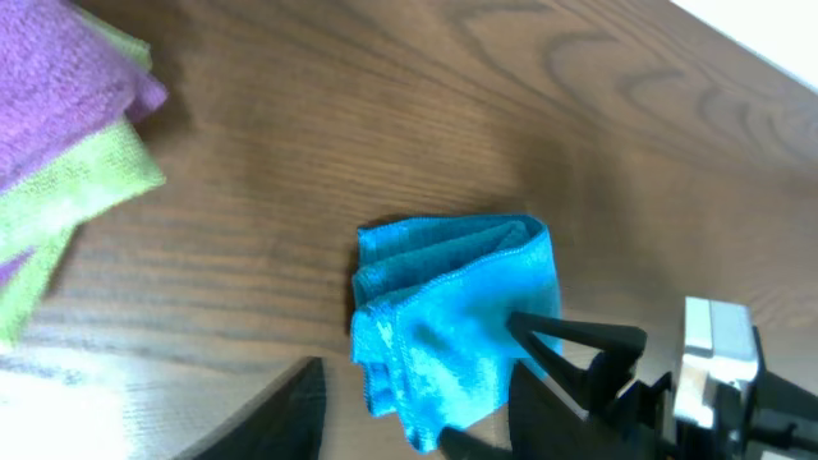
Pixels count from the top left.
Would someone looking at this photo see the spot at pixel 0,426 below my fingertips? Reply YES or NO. YES
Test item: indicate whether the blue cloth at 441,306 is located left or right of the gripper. right
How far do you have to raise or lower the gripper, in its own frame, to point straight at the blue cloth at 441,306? down 7.6 cm
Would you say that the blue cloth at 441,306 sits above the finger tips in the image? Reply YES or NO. YES
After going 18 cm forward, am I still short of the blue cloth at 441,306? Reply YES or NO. NO
